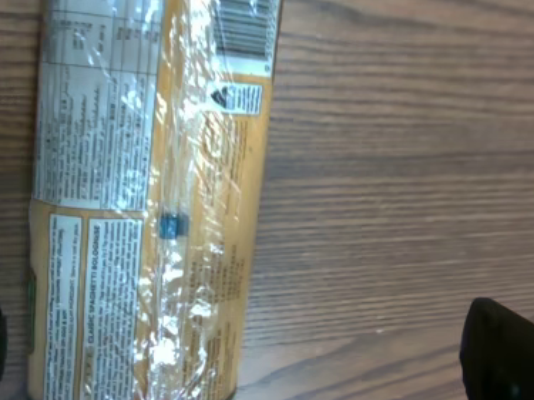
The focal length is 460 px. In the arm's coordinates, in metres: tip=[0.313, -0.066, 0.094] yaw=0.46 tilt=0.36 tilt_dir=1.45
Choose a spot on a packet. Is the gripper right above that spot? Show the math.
Packet: pixel (147, 160)
Where the gripper would land: (182, 222)
Gap right in the picture ≈ -0.012 m
Gap up in the picture ≈ 0.023 m
Picture right, in the arm's axes = (cos(yaw), sin(yaw)) = (cos(0.46), sin(0.46)) = (0.896, 0.444)
Picture up, in the arm's axes = (-sin(yaw), cos(yaw)) = (-0.444, 0.896)
Move = gap right × picture right + gap up × picture up = -0.012 × (0.896, 0.444) + 0.023 × (-0.444, 0.896) = (-0.021, 0.015) m
New position = tip + move = (0.313, -0.066) + (-0.021, 0.015) = (0.292, -0.051) m
Distance to move = √((-0.021)² + 0.015²) = 0.026 m
Lined up (within 0.02 m)? 0.026 ≥ 0.02, so no
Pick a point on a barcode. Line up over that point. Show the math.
Barcode: pixel (247, 9)
Where the gripper would land: (182, 222)
Gap right in the picture ≈ 0.023 m
Gap up in the picture ≈ 0.075 m
Picture right, in the arm's axes = (cos(yaw), sin(yaw)) = (cos(0.46), sin(0.46)) = (0.896, 0.444)
Picture up, in the arm's axes = (-sin(yaw), cos(yaw)) = (-0.444, 0.896)
Move = gap right × picture right + gap up × picture up = 0.023 × (0.896, 0.444) + 0.075 × (-0.444, 0.896) = (-0.013, 0.077) m
New position = tip + move = (0.313, -0.066) + (-0.013, 0.077) = (0.300, 0.011) m
Distance to move = √((-0.013)² + 0.077²) = 0.078 m
Lined up to begin with (within 0.02 m)? 0.078 ≥ 0.02, so no
